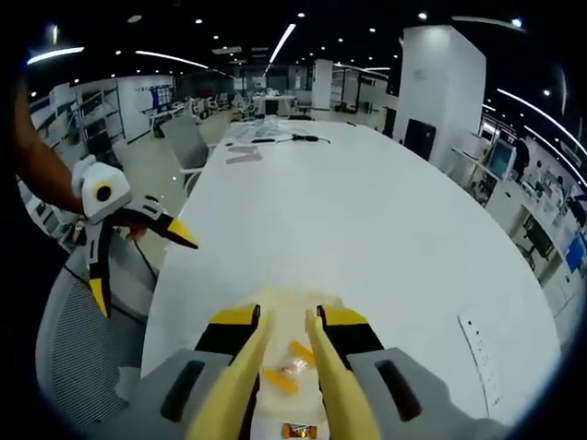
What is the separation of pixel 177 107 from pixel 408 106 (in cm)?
604.5

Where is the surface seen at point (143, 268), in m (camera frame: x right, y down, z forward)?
(-0.303, 0.098, 0.300)

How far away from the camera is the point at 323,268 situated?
35.6 cm

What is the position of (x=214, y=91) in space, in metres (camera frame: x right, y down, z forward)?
(-2.758, -4.536, 5.390)

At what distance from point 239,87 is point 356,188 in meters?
6.842

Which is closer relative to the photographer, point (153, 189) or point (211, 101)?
point (153, 189)

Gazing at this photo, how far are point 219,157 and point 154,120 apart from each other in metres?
5.812

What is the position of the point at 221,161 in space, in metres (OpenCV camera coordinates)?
(-0.298, -0.241, 0.744)

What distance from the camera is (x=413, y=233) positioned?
1.444 feet

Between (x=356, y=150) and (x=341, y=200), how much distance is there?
0.509 m

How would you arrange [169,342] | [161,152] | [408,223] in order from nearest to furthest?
[169,342]
[408,223]
[161,152]

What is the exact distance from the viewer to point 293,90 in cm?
540.6

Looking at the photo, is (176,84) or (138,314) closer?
(138,314)

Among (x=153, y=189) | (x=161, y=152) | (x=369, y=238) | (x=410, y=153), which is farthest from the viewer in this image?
(x=161, y=152)

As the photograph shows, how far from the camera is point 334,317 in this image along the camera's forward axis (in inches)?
3.39

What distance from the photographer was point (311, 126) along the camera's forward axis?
129.9 centimetres

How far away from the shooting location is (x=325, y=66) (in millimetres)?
4779

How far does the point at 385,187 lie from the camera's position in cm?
62.1

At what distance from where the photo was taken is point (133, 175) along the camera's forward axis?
2662 millimetres

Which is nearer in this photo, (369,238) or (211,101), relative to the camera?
(369,238)

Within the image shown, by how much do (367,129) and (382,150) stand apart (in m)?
0.598

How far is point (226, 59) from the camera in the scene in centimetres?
467.8

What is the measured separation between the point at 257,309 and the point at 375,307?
10.76 inches
